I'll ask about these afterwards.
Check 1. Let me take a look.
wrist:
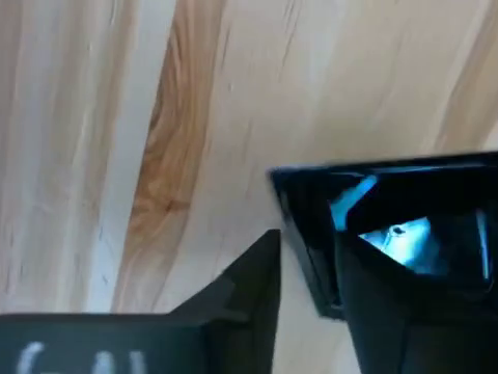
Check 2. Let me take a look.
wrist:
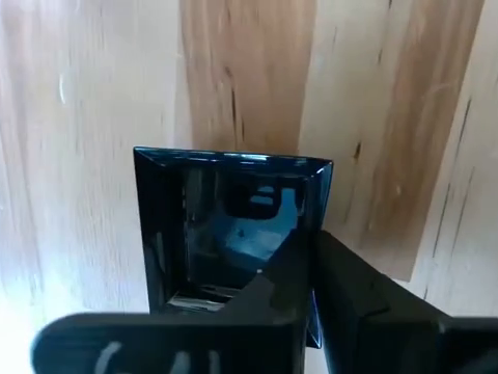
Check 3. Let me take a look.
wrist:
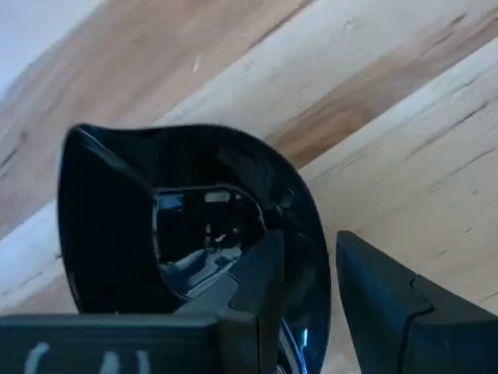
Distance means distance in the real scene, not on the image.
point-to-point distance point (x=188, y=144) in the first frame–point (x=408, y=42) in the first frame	76 mm
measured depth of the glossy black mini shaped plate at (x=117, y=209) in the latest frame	120 mm
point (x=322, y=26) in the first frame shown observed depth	94 mm
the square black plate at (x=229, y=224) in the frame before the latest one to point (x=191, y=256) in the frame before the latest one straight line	21 mm
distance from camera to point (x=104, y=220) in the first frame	96 mm
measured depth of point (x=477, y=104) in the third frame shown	107 mm
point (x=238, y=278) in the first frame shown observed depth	71 mm
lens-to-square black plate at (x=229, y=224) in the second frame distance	119 mm
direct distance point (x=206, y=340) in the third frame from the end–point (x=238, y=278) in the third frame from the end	36 mm
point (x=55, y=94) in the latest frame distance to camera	131 mm
